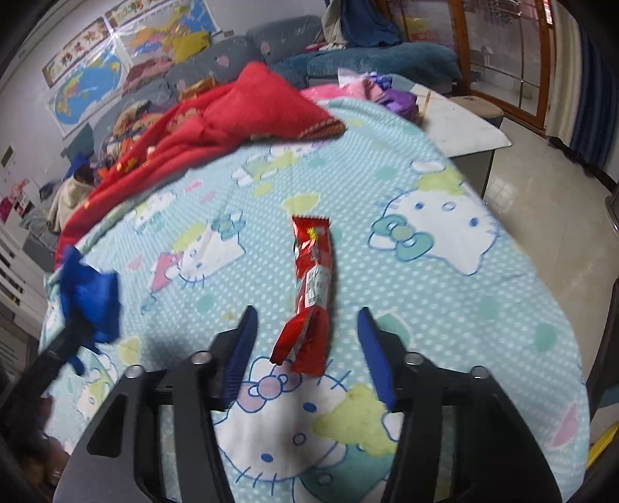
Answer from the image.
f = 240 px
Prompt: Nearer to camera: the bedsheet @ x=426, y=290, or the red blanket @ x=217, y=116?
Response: the bedsheet

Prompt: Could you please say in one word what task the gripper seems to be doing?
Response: Grasping

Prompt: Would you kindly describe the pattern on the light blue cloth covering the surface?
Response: It is printed with white cartoon cats wearing bows, along with small dots and hearts.

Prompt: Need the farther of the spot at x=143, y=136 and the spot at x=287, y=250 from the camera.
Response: The farther one is the spot at x=143, y=136.

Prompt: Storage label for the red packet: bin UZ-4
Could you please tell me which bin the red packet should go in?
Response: Bin UZ-4

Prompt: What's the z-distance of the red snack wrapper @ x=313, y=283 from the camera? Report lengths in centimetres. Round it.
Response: I'd say 13cm.

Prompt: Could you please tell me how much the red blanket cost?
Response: I'm sorry, but the photo doesn't show what the blanket cost.

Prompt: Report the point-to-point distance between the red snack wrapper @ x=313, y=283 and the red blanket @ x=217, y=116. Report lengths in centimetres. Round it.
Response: Around 31cm.

